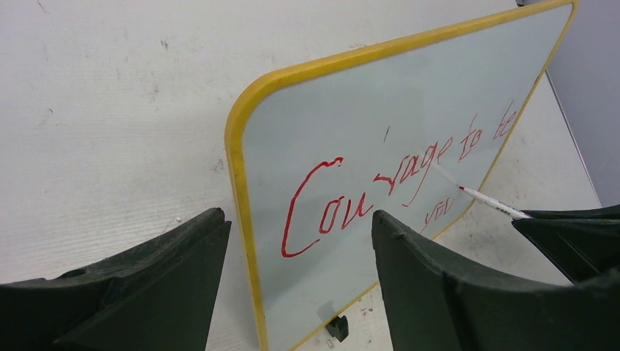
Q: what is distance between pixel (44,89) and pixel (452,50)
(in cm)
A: 36.0 centimetres
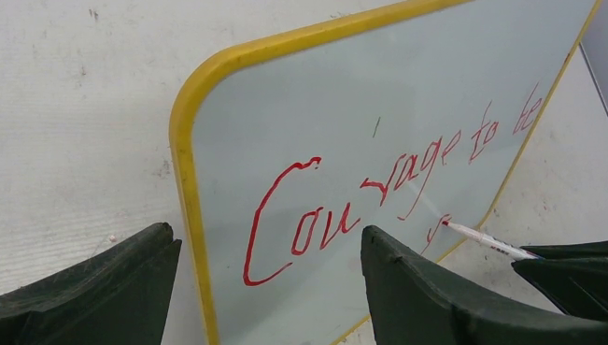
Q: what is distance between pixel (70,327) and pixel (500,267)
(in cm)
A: 51.7 centimetres
